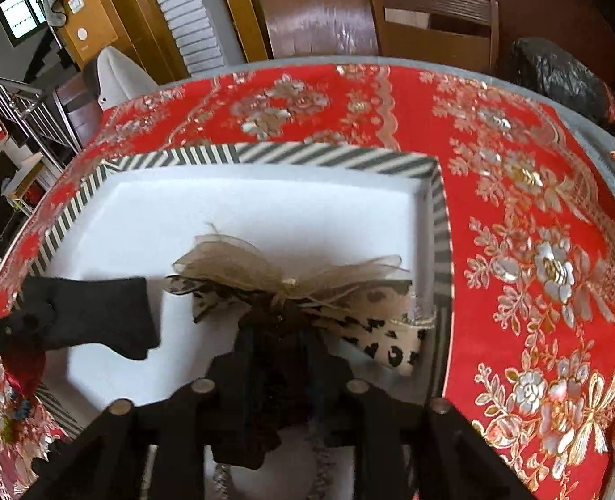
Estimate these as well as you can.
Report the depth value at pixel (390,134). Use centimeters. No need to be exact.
24 centimeters
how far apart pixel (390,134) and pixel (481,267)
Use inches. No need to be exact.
6 inches
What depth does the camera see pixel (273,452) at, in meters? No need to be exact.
0.11 meters
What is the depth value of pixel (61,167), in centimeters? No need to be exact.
144 centimeters
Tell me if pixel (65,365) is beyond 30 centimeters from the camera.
no
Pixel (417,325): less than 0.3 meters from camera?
yes
